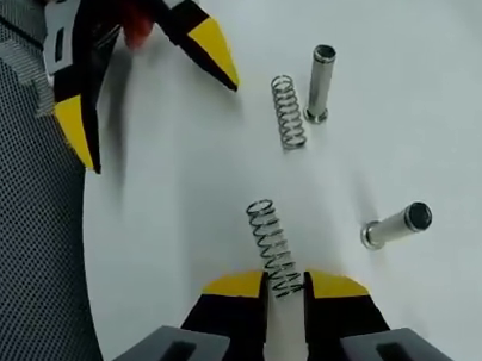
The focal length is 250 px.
Measure how far the thin silver coil spring at column 284, row 279 and the metal pin at column 323, row 56 are from each other.
(A) 0.25 m (B) 0.12 m
B
Give the depth of the metal pin at column 323, row 56 relative to the camera.
(A) 0.06 m (B) 0.12 m
B
From where this photo was taken, how far away is the thin silver coil spring at column 284, row 279?
(A) 0.13 m (B) 0.09 m
A
